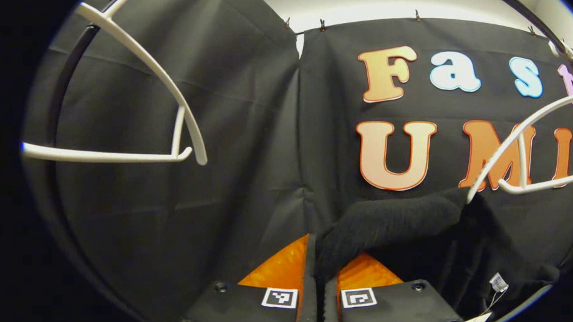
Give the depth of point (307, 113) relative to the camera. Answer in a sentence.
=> Point (307, 113) is at a depth of 91.8 cm.
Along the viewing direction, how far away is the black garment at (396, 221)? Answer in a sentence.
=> Seen from the camera, the black garment at (396, 221) lies at a depth of 10.5 cm.
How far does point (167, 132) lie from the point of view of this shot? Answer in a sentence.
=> Along the camera's viewing axis, point (167, 132) is 46.2 cm out.
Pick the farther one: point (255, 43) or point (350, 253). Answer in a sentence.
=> Of the two, point (255, 43) and point (350, 253), the farther is point (255, 43).
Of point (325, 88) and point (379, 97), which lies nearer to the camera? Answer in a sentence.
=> Of point (325, 88) and point (379, 97), the lower depth value goes to point (379, 97).
